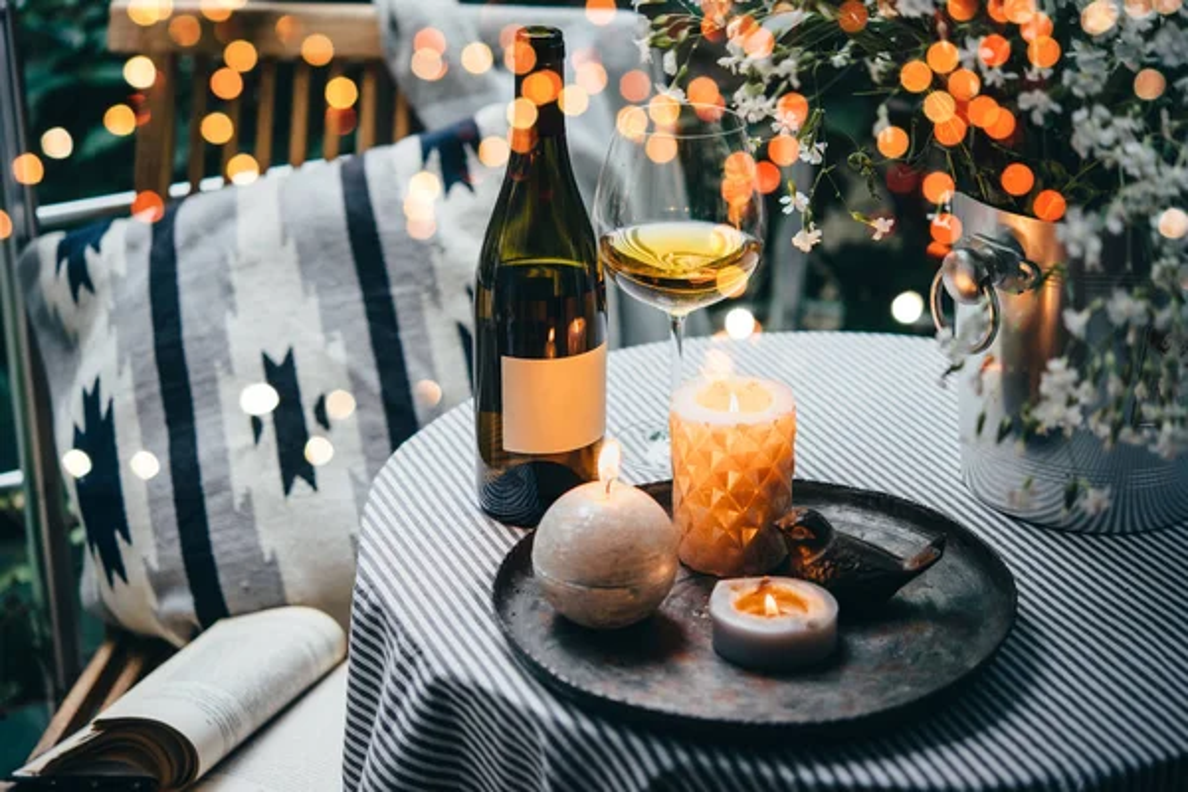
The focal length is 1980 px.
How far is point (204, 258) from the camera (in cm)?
159.3
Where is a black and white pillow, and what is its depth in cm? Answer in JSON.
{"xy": [258, 371], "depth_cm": 156.9}
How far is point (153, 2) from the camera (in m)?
1.696
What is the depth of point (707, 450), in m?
1.066
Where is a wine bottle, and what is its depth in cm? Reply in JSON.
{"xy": [539, 309], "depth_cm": 117.1}
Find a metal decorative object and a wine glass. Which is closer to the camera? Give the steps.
Metal decorative object: pixel (798, 699), depth ≈ 97.2 cm
Wine glass: pixel (678, 224), depth ≈ 118.9 cm
Compare the depths: 97.2 < 118.9
Closer: metal decorative object
